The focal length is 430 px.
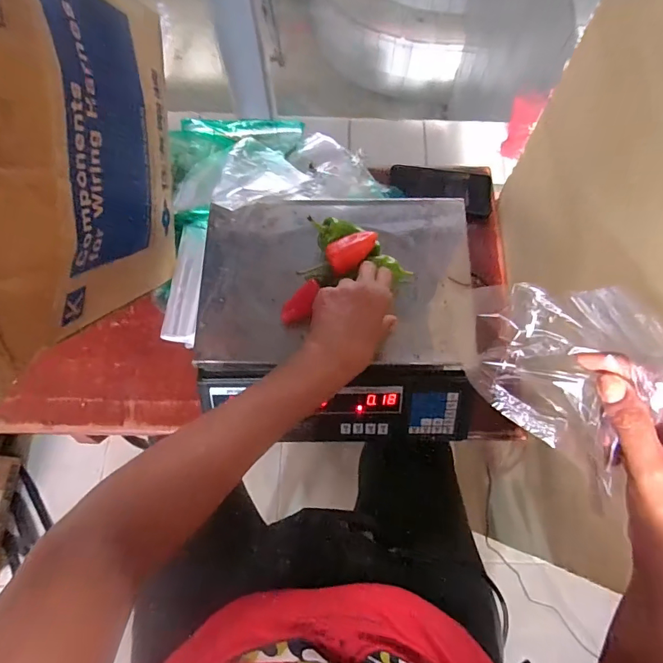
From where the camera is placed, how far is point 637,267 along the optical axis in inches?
14.63

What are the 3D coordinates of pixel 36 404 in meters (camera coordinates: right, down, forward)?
(-0.414, 0.102, 0.609)

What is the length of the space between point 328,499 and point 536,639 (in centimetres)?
46.8

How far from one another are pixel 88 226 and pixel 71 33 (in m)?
0.152

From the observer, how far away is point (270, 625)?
1.069 feet

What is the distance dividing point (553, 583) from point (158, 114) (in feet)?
3.599

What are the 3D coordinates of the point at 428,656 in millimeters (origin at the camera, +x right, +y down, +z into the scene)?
(69, 232, 310)

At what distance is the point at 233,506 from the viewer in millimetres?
460

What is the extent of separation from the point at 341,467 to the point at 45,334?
0.759m

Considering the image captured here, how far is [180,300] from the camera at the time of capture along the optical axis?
2.124 feet

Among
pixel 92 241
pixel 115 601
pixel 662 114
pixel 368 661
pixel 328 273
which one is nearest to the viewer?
pixel 115 601

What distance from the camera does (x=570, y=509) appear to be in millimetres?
487

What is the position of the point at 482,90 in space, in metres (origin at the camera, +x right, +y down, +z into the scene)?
(0.790, -1.259, 2.263)

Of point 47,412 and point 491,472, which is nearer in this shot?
point 47,412

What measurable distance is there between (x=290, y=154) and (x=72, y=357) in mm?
460

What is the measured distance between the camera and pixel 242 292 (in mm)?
542

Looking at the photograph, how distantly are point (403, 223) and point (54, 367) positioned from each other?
1.749ft

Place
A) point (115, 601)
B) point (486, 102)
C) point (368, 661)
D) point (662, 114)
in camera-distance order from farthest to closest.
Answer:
point (486, 102) → point (662, 114) → point (368, 661) → point (115, 601)

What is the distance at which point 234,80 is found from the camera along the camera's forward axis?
1.977 feet

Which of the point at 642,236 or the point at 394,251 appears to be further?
the point at 394,251

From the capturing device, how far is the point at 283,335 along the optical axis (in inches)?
20.38

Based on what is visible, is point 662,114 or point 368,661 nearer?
point 368,661

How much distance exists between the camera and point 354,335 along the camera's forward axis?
0.412m
